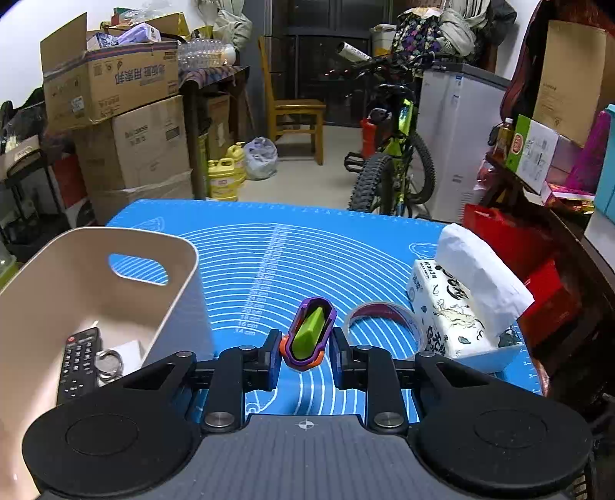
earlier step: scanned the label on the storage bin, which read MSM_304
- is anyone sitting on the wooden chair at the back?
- no, the chair is empty.
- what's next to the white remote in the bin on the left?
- the remote is black, not white; a roll of tape is next to it
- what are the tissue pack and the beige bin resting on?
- they're on a table with a blue patterned cover.
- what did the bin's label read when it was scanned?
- the bin's label read MSM_304.
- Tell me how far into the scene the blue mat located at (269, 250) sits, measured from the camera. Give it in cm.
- roughly 40.5 cm
